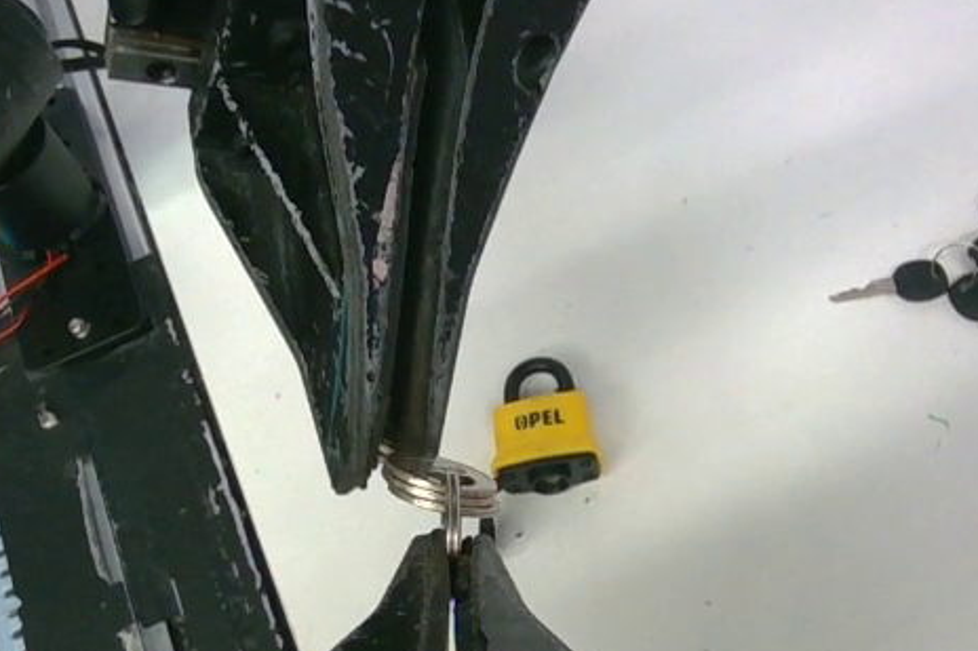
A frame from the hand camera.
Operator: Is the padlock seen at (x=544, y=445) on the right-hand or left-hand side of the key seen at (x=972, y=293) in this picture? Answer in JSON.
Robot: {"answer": "left"}
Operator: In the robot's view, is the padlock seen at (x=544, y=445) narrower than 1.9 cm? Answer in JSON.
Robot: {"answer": false}
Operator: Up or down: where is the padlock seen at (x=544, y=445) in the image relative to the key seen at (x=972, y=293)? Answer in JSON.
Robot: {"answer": "down"}
